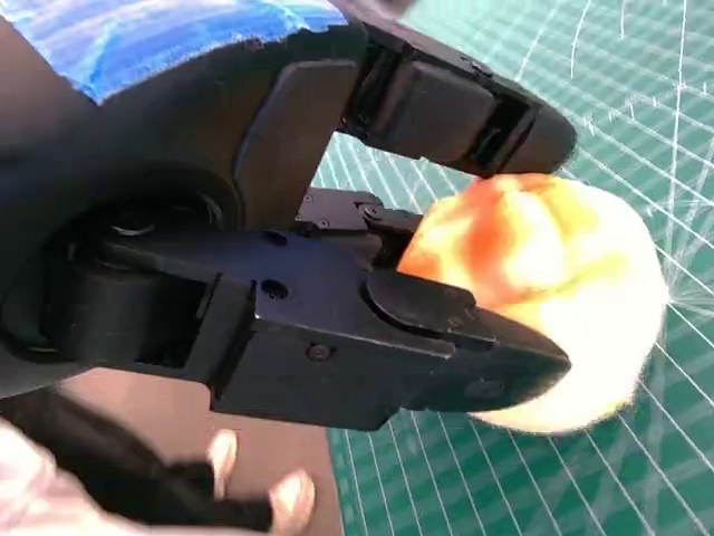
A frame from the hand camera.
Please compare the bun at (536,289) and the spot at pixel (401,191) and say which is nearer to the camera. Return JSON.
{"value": "bun at (536,289)"}

